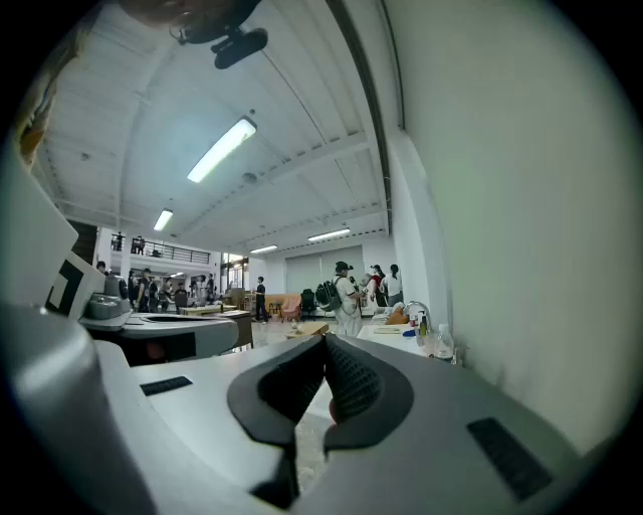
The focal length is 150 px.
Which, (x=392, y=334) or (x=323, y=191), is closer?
(x=392, y=334)

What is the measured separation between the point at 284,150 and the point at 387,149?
1.479 m

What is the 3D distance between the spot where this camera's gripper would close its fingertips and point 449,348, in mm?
599

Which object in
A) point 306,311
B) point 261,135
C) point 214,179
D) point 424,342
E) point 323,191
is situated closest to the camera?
point 424,342

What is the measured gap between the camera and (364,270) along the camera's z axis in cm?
467.5

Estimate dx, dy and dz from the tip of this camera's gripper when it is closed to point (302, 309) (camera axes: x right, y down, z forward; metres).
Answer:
(-0.711, 1.616, 4.666)

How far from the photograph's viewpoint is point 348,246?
16.003ft

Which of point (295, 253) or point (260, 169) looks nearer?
point (260, 169)

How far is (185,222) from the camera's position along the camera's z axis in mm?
3306

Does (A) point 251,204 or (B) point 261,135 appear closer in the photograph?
(B) point 261,135

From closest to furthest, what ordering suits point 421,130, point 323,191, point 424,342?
1. point 424,342
2. point 421,130
3. point 323,191

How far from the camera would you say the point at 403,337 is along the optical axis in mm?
940

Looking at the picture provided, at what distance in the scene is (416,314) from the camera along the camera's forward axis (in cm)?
100.3

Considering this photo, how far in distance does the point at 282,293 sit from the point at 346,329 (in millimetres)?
3001

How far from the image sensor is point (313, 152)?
1.948 meters

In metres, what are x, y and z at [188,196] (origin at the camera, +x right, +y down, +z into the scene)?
(-2.854, -1.284, 2.409)

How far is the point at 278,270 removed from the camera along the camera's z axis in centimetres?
489.9

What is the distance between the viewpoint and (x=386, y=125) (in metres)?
1.314

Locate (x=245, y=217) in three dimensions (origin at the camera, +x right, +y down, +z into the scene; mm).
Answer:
(-2018, -1026, 3541)

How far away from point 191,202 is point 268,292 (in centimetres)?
339.7

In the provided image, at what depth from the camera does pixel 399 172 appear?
4.346 ft

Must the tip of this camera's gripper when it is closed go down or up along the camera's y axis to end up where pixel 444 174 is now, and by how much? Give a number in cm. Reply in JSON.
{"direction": "up", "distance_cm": 57.8}

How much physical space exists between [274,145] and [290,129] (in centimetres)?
35.2

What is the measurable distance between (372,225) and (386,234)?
1.738ft

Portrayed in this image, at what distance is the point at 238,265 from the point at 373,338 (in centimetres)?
493.6

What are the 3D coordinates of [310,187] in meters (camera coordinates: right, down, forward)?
(-0.278, -1.398, 2.843)

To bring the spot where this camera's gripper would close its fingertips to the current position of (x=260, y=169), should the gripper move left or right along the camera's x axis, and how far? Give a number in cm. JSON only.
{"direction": "left", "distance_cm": 106.8}
